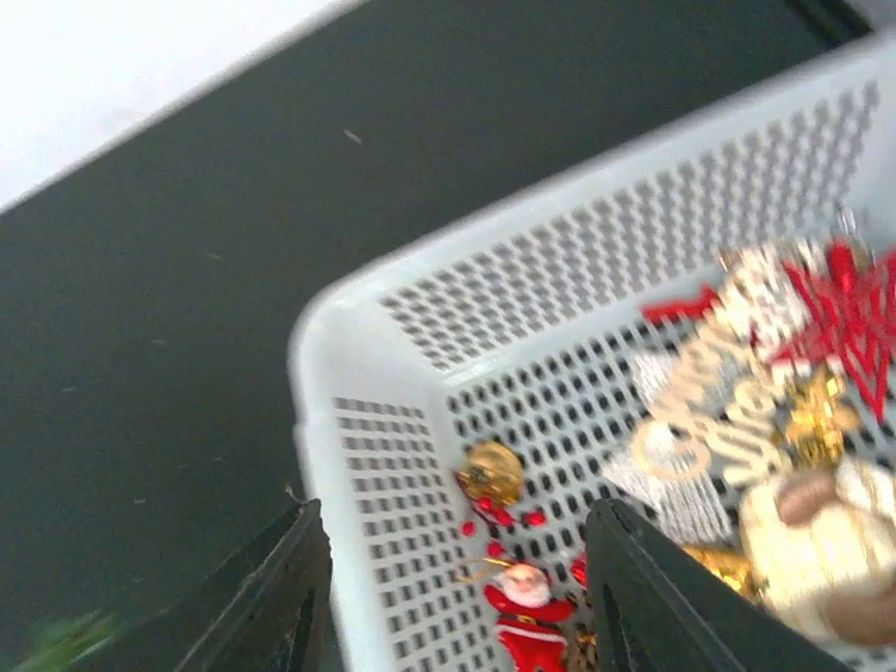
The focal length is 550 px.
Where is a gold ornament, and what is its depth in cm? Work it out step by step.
Location: (490, 475)
Opposite edges: (465, 461), (521, 489)
Apparent size = √((521 − 465)² + (489 − 461)²) = 63 px
True size ≈ 3.6 cm
Distance = focal length × true size ÷ apparent size = 550 × 3.6 ÷ 63 = 31.4 cm
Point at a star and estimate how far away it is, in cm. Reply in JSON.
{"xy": [850, 304], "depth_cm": 28.4}
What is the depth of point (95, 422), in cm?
43.5
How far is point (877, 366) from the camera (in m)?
0.277
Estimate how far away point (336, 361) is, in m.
0.278
